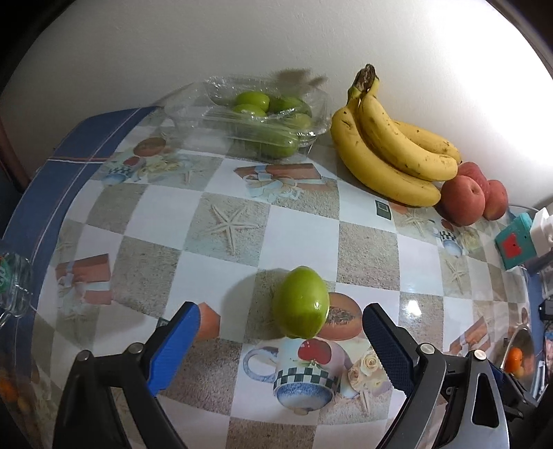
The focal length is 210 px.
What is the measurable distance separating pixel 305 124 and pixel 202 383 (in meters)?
0.261

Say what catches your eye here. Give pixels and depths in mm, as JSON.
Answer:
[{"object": "worktop", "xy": [304, 225], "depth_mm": 194}]

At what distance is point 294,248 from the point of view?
18.3 cm

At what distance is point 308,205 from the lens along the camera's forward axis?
20.5 cm

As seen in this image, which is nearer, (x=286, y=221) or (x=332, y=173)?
(x=286, y=221)

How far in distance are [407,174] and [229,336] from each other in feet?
0.817

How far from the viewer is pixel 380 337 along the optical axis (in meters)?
0.087

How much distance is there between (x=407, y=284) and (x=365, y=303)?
0.054m

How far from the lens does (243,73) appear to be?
245 millimetres

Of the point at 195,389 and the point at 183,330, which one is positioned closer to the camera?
the point at 183,330

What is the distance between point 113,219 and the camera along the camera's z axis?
6.63 inches

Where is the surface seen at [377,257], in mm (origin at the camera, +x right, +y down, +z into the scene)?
(93, 14, 189)

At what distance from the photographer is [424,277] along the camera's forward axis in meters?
0.185

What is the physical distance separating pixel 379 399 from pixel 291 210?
193 millimetres

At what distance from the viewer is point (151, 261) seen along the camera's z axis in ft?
0.525

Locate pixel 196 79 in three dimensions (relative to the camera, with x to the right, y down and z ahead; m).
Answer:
(-0.137, -0.269, 0.252)

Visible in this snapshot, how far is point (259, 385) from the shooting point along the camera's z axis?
131 millimetres

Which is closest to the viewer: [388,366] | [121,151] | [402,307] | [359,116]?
[388,366]
